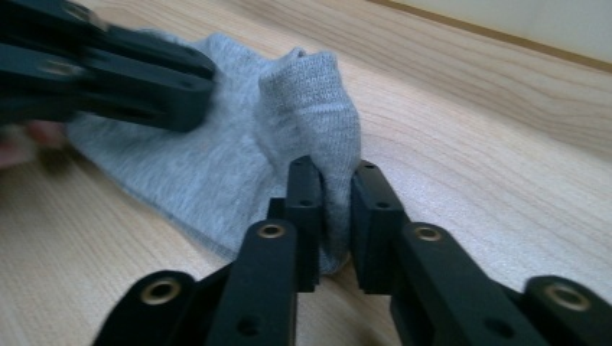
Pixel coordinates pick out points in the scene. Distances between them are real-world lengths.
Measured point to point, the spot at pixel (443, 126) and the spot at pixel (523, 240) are 1.9 in apart.
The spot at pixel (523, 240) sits 3.8 in from the camera.
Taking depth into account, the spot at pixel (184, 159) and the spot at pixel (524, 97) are 5.3 in apart.
